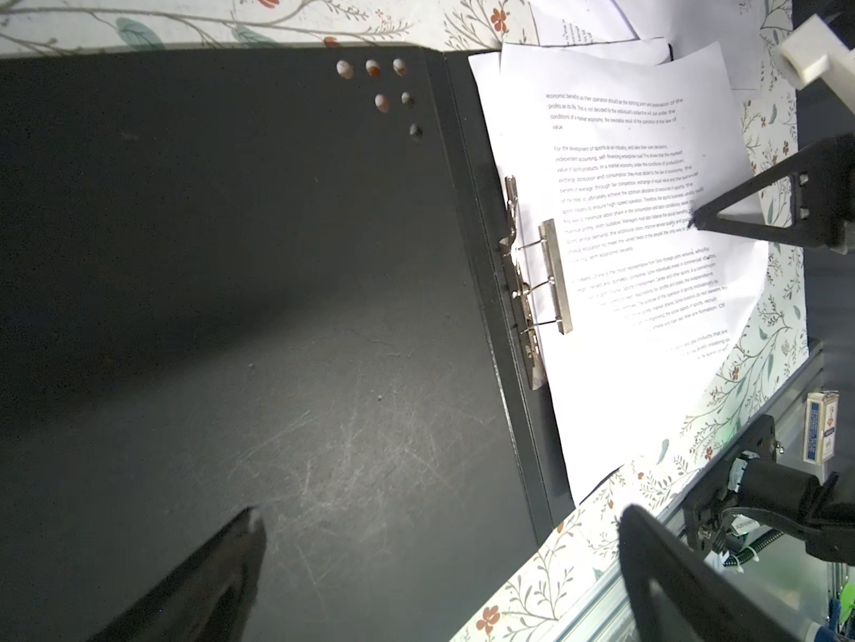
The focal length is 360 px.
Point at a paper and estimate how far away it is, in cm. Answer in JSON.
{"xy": [620, 141], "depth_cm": 28.0}
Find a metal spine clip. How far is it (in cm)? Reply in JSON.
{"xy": [520, 288], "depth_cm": 23.2}
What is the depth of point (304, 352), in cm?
17.0
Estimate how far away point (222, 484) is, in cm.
15.7
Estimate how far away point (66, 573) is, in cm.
13.4
